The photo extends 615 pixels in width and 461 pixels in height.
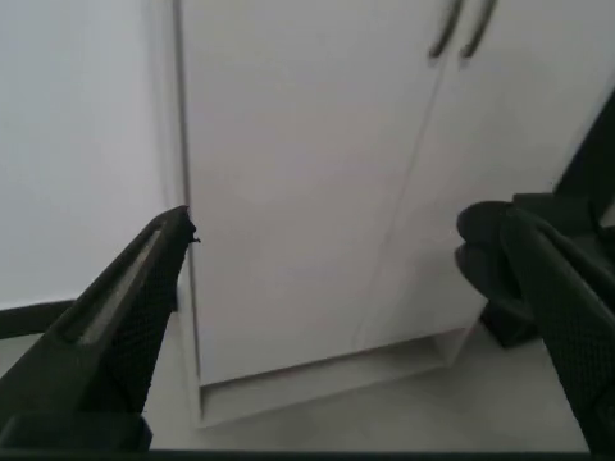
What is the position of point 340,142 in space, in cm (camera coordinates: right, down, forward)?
(2.7, -7.3, 35.2)

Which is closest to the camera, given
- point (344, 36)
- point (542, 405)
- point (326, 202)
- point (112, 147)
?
point (344, 36)

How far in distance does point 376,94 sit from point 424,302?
340mm

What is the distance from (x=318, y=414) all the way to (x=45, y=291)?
448mm

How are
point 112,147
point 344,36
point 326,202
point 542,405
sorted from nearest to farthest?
point 344,36 → point 326,202 → point 112,147 → point 542,405

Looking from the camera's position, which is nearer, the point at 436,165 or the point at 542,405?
the point at 436,165

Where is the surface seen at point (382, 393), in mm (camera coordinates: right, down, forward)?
(123, 270, 683)

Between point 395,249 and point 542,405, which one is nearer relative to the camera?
point 395,249

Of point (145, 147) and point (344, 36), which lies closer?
point (344, 36)

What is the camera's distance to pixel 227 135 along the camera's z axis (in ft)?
1.02

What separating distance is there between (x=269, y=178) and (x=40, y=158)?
332 mm

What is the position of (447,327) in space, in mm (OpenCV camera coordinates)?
(221, 153, 655)

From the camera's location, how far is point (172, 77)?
0.885 ft

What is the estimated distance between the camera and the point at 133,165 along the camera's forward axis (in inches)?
21.61

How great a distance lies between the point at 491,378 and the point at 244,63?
0.70 meters

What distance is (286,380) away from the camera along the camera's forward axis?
2.127 ft

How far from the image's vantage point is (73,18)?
0.44m

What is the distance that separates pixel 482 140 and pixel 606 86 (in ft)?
0.49

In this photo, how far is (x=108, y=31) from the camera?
0.45 m

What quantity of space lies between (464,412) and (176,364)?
1.570 feet

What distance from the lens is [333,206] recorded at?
0.40 meters

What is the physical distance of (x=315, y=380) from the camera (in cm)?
66.2

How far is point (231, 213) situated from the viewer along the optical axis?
0.36 meters
